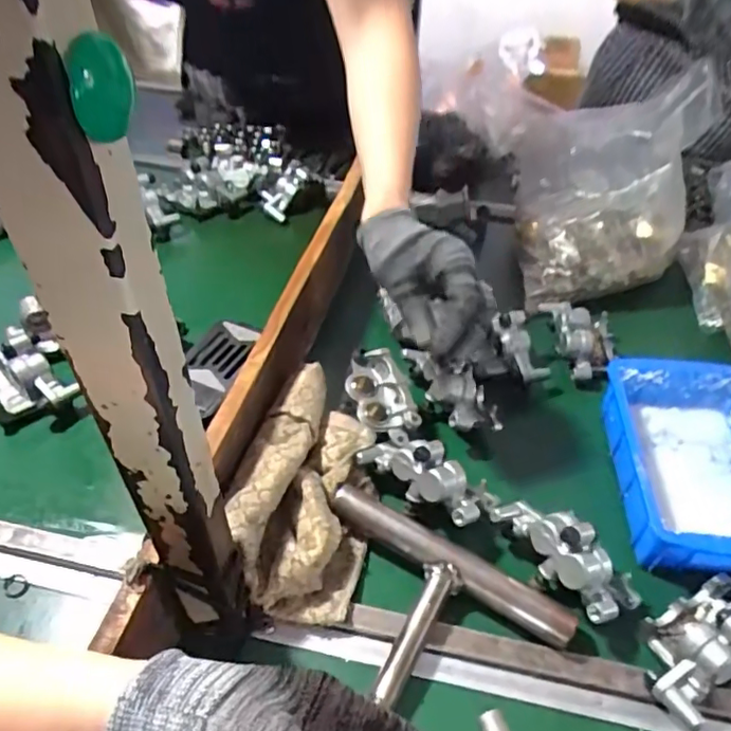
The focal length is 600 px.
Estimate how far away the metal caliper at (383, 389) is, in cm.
57.0
